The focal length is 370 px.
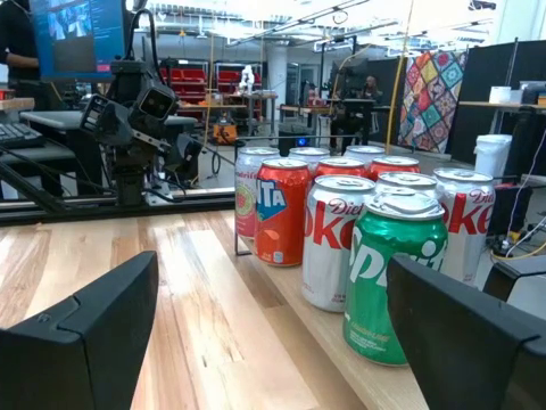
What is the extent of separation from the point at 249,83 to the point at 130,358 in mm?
5136

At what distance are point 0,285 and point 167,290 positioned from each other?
242mm

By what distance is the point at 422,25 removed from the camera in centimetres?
488.9

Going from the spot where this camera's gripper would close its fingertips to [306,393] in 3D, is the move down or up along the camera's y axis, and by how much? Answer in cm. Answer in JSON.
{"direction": "down", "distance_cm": 14.7}

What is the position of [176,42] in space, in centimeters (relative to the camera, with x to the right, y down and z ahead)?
(-129.2, -216.8, 479.6)

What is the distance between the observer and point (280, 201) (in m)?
0.415

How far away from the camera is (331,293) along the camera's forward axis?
0.358 metres

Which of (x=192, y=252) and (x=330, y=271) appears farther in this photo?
(x=192, y=252)

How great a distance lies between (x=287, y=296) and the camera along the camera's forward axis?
1.289 ft

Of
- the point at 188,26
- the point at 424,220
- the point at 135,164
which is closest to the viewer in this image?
the point at 424,220

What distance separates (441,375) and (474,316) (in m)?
0.019

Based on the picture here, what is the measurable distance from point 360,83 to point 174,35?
2.494m

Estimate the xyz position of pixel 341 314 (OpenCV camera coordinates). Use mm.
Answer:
(67, 108, 363)

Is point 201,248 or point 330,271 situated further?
point 201,248

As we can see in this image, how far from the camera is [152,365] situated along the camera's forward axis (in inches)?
13.46

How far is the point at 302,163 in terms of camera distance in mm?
422

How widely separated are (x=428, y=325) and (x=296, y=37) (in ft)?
17.644

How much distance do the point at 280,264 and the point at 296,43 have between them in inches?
198.85

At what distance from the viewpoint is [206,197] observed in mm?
852

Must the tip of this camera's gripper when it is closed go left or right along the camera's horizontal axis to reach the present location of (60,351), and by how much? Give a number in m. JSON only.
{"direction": "left", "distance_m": 0.034}

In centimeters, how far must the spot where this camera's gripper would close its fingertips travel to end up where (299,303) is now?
28.4

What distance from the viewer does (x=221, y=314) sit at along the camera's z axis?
0.425 meters

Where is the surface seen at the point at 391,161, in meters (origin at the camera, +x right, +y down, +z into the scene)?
(0.144, -0.053, 0.458)

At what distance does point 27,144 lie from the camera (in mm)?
1309

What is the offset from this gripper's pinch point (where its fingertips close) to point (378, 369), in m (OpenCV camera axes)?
(0.082, 0.113, 0.189)

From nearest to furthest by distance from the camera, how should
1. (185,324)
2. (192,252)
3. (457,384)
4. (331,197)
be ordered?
(457,384), (331,197), (185,324), (192,252)
